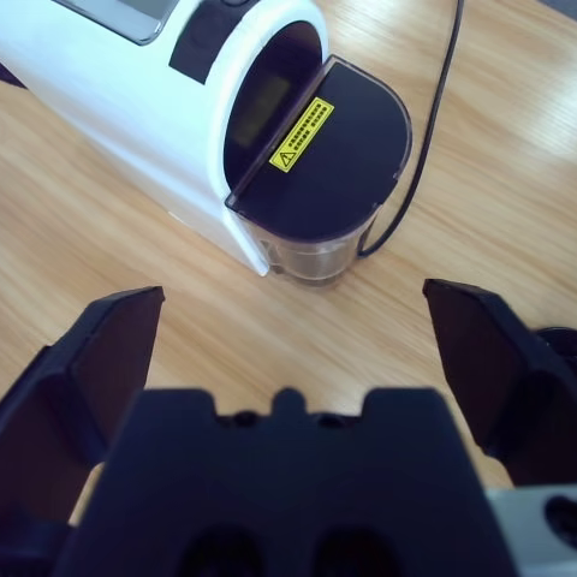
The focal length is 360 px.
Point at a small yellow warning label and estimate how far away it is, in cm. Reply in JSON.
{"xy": [319, 111], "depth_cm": 19.7}
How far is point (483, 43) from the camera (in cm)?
38.0
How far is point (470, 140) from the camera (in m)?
0.365
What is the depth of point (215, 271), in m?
0.368
